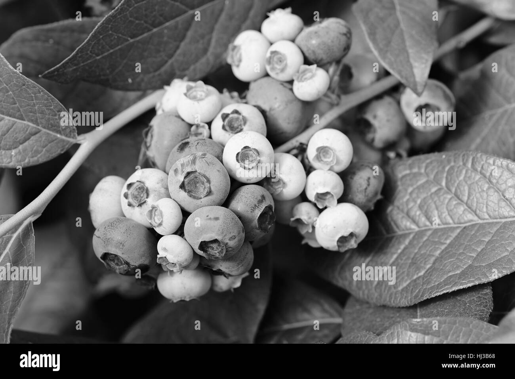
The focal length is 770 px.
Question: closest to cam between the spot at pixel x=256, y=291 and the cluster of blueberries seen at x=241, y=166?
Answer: the cluster of blueberries seen at x=241, y=166

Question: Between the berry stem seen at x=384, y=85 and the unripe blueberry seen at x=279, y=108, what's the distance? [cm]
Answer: 3 cm

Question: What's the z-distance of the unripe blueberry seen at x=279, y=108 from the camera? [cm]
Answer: 15 cm

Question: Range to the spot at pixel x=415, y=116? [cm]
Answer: 16 cm

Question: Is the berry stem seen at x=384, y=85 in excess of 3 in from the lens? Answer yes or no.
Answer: yes

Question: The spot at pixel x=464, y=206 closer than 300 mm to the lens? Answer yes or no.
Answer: yes

